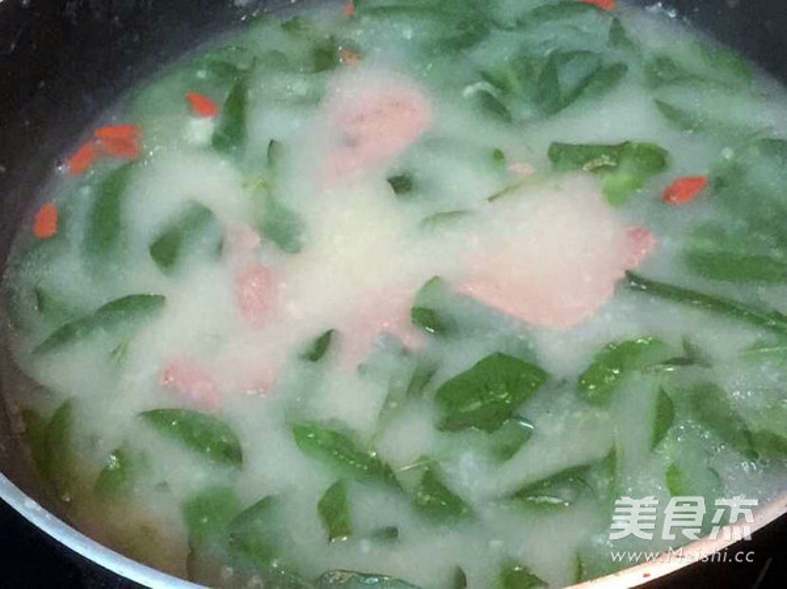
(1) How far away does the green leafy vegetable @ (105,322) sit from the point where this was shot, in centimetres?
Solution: 51.8 centimetres
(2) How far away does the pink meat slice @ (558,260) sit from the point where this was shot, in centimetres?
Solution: 52.7 centimetres
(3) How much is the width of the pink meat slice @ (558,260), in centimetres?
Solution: 4.3 centimetres
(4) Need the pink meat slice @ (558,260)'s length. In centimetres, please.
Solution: 6.1 centimetres
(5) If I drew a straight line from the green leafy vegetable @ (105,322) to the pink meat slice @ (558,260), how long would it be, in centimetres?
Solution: 14.6 centimetres
